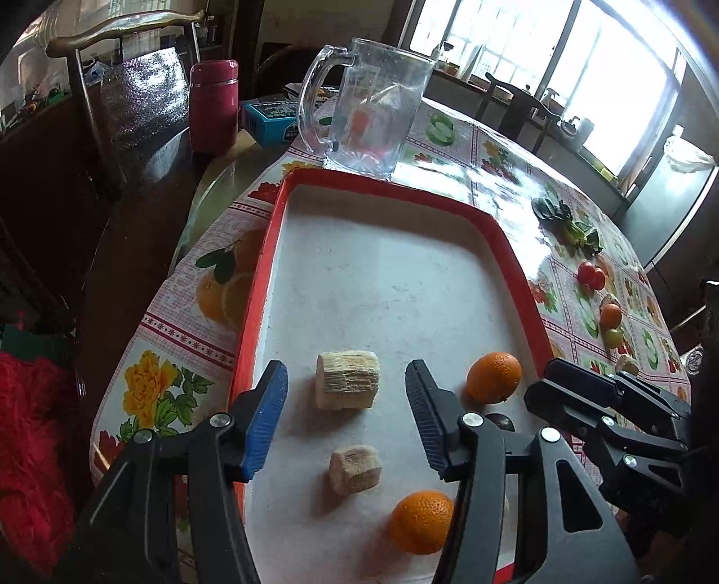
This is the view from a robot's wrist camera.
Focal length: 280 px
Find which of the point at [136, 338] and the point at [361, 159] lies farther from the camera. the point at [361, 159]
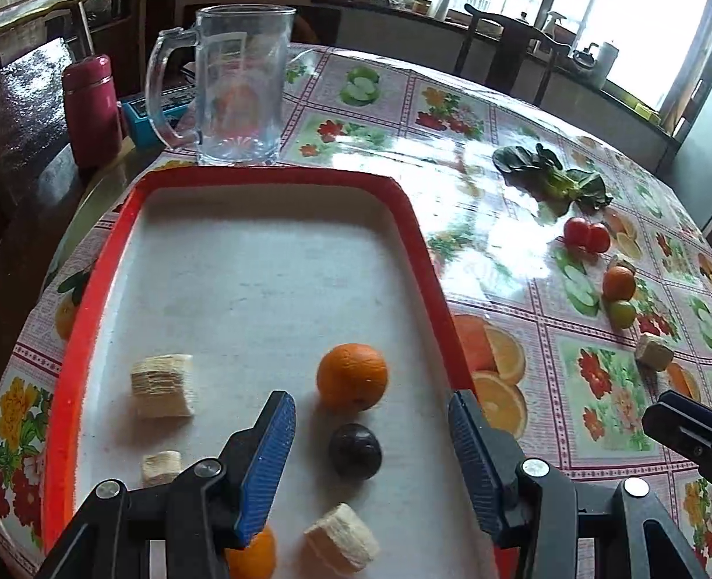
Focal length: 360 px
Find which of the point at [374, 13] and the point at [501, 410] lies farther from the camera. the point at [374, 13]
